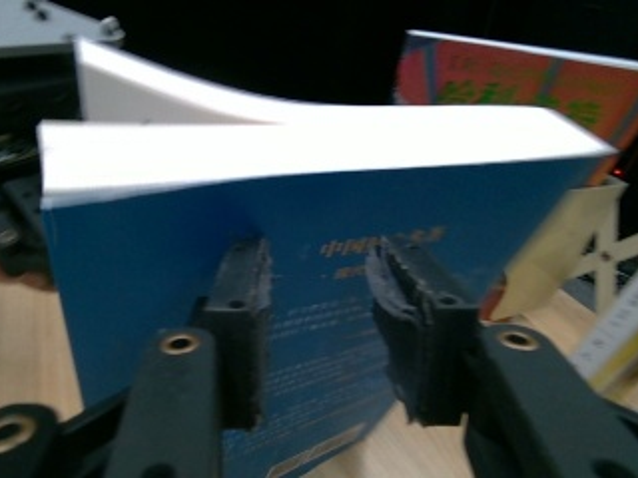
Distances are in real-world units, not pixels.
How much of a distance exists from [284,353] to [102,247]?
0.279 ft

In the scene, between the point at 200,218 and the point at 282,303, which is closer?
the point at 200,218

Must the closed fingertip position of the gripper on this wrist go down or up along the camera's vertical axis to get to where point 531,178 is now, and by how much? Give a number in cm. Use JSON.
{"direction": "up", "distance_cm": 3.1}

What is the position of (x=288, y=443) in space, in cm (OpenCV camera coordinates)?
(-1.7, 10.9, 23.0)

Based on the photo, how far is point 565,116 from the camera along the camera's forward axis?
1.038ft

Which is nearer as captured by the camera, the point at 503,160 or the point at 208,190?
the point at 208,190

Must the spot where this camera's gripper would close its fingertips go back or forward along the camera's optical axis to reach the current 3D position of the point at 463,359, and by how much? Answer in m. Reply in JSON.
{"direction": "back", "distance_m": 0.038}

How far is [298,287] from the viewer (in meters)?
0.14

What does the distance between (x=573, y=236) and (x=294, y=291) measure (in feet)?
1.07

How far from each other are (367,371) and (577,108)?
0.24 m

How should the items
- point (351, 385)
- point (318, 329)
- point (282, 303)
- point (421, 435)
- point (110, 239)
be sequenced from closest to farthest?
point (110, 239) → point (282, 303) → point (318, 329) → point (351, 385) → point (421, 435)

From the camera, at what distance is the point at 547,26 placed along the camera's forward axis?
1.55 m

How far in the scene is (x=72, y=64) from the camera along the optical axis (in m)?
0.18

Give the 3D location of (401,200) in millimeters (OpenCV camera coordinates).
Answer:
(25, -12, 137)

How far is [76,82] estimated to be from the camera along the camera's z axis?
0.18 meters

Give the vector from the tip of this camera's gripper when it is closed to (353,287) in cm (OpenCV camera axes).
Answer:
(1.2, 0.9, 4.3)

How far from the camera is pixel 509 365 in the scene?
0.06m

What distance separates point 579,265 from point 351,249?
1.128 ft

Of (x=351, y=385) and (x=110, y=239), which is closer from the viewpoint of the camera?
(x=110, y=239)

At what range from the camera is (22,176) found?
17.5cm

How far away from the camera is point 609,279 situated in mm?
378

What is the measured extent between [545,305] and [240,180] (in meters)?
0.45

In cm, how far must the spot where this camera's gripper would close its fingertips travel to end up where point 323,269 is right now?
2.7

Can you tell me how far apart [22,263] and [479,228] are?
17.3cm

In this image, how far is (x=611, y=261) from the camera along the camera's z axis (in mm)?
375

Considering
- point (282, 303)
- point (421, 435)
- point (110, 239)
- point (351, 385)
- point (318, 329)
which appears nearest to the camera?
point (110, 239)

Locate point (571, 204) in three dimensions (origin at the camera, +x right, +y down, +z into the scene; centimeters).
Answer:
(19.5, -2.7, 35.3)
